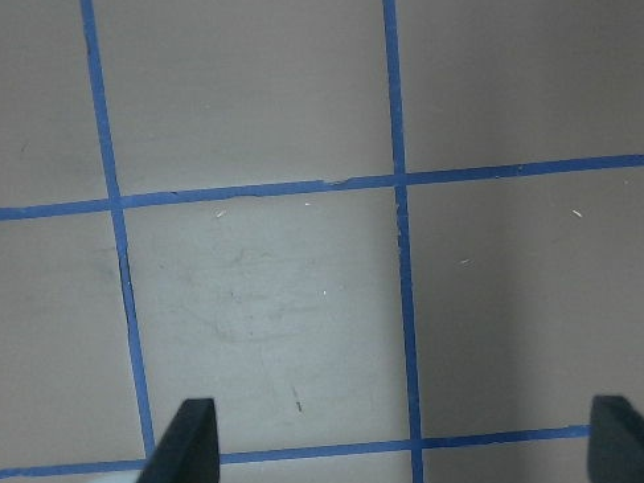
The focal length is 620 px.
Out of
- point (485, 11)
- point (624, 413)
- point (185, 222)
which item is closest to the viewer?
point (624, 413)

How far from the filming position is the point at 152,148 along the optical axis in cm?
52.2

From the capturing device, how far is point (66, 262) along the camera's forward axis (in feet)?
1.77

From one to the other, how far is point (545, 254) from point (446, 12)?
8.49 inches

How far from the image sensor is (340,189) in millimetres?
519

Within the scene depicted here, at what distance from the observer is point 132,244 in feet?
1.76

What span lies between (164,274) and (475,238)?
0.27 meters

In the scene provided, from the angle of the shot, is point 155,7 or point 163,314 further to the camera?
point 163,314

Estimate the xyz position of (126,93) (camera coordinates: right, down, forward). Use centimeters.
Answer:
(-15.9, -12.0, 51.6)

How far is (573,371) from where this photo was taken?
532 millimetres

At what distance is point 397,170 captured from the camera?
1.685 ft

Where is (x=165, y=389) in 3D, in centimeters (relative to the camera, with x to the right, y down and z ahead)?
(-13.8, 13.1, 55.4)

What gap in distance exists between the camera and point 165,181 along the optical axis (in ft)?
1.73

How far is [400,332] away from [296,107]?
0.21 m

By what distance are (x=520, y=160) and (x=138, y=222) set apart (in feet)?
1.06

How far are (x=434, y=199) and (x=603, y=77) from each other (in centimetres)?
16.8

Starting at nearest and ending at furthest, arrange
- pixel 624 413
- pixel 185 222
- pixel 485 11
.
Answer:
pixel 624 413, pixel 485 11, pixel 185 222

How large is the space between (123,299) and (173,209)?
91 mm

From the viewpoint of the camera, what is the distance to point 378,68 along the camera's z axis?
50.2 centimetres

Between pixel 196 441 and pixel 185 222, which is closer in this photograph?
pixel 196 441

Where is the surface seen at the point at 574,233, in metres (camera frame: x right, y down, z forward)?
(0.214, -0.007, 0.514)

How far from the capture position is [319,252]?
0.53 m

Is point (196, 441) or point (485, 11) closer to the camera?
point (196, 441)
